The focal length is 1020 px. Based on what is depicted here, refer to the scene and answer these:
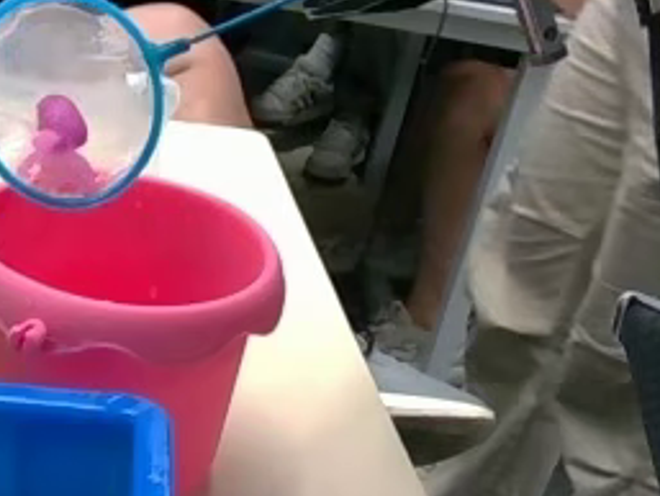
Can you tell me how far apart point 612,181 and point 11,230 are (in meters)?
0.72

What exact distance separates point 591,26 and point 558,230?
19.5cm

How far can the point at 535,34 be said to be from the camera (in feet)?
1.36

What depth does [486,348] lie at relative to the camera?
106.6cm

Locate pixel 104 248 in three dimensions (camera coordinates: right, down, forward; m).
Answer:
(-0.090, 0.000, 0.395)

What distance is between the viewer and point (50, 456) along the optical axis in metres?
0.28

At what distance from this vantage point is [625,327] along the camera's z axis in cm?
10.2

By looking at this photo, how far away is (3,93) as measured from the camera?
349 millimetres

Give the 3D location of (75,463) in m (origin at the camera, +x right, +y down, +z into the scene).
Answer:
(-0.074, 0.062, 0.286)

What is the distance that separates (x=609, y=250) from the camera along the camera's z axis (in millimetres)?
964

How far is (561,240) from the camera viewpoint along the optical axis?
3.290ft

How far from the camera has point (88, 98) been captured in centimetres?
35.3

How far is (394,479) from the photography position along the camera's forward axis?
43.0 centimetres

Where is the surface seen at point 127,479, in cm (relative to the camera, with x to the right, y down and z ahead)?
(-5.8, 6.5, 28.1)
